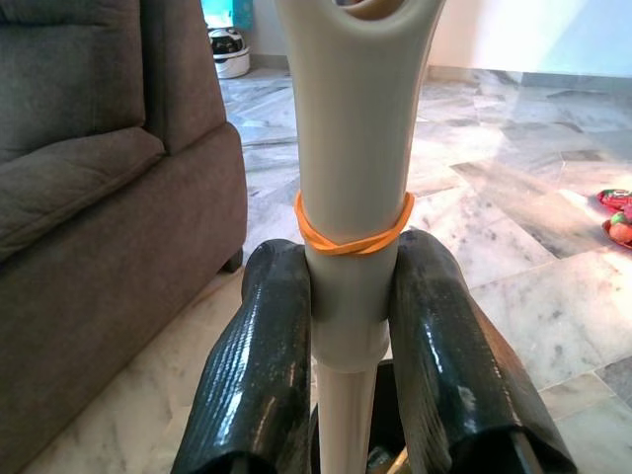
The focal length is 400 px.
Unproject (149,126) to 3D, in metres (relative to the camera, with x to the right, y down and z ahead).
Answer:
(-0.347, -0.222, 0.821)

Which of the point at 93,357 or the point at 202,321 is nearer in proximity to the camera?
the point at 93,357

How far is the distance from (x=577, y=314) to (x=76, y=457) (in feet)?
3.91

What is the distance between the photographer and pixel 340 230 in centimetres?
7.5

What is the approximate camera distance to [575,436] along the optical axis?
0.79 meters

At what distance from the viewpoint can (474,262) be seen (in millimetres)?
1183

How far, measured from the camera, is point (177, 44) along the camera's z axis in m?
0.81

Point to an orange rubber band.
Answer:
[347, 248]

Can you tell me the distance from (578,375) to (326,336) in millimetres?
1012

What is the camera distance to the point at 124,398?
0.92 metres

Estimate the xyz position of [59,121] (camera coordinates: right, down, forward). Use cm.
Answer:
(-49.7, -21.8, 76.9)

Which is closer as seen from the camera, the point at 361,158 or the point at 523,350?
the point at 361,158

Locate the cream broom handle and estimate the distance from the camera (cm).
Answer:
(351,198), 7.1 cm

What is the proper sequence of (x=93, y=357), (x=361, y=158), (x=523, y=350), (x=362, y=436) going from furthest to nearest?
(x=523, y=350), (x=93, y=357), (x=362, y=436), (x=361, y=158)

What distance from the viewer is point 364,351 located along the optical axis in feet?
0.33

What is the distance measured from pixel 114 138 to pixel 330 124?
32.55 inches

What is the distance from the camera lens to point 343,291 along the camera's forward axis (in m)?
0.09

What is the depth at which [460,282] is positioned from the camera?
0.257 ft

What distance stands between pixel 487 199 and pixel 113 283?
1198 millimetres
